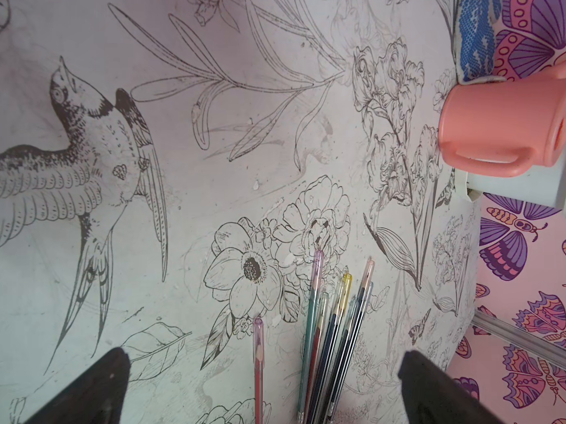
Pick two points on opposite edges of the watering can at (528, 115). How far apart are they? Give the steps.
Real size ~ 10.3 cm
Endpoints: (516, 80), (546, 166)
Size in the image = sqrt((546 - 516)**2 + (166 - 80)**2) = 91 px
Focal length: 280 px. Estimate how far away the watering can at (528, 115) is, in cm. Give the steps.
Distance from the camera = focal length * real size / size in the image = 280 * 10.3 / 91 = 31.7 cm
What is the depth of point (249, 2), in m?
0.176
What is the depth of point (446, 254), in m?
0.538
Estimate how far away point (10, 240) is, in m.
0.129
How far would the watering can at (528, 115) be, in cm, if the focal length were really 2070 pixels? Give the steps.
Distance from the camera = focal length * real size / size in the image = 2070 * 10.3 / 91 = 234.3 cm
